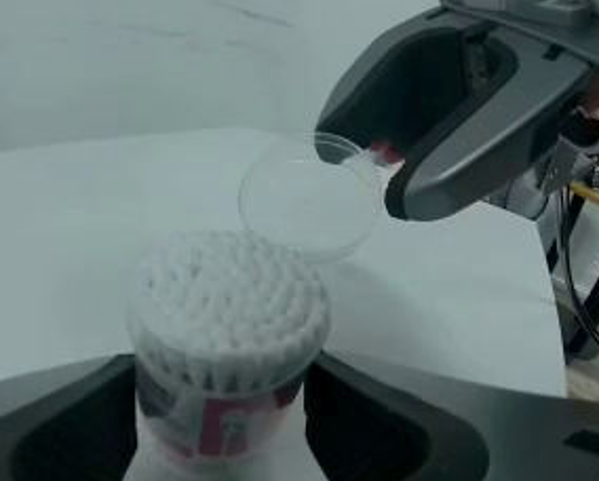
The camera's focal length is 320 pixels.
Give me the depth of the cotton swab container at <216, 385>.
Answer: 0.062 m
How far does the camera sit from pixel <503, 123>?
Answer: 0.100 m
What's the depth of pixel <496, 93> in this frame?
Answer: 0.106 m
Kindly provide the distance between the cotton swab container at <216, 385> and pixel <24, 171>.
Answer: 0.386 m
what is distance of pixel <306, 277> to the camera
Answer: 0.086 m
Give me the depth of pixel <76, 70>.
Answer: 0.482 m
